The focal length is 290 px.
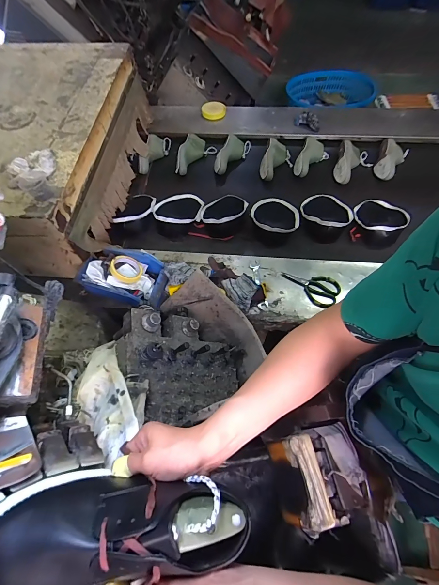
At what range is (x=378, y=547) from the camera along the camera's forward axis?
57.2cm

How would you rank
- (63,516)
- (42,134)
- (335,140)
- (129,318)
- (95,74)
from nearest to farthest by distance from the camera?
(63,516) → (129,318) → (42,134) → (95,74) → (335,140)

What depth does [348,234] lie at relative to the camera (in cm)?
104.5

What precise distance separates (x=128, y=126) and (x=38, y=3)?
69.9 cm

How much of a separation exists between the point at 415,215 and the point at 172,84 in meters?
1.209

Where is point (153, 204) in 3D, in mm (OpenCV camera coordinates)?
(-250, -334, 1091)

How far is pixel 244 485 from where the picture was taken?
1.975ft

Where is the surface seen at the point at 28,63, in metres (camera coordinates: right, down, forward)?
(-0.682, -0.817, 1.024)

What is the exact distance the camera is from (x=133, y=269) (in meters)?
0.893

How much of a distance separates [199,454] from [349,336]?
241 millimetres

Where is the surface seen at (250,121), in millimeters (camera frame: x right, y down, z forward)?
(144, -791, 1326)

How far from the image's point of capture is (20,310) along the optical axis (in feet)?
1.041

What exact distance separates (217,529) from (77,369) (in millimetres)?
531

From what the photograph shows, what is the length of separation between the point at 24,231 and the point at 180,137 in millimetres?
829

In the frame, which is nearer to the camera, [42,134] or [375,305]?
[375,305]

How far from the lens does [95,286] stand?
842 millimetres

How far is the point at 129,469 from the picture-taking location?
13.64 inches

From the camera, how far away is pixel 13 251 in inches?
33.51

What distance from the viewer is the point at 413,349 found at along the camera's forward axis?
12.25 inches

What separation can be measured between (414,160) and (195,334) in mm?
1202

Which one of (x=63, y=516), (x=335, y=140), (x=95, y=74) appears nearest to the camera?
(x=63, y=516)
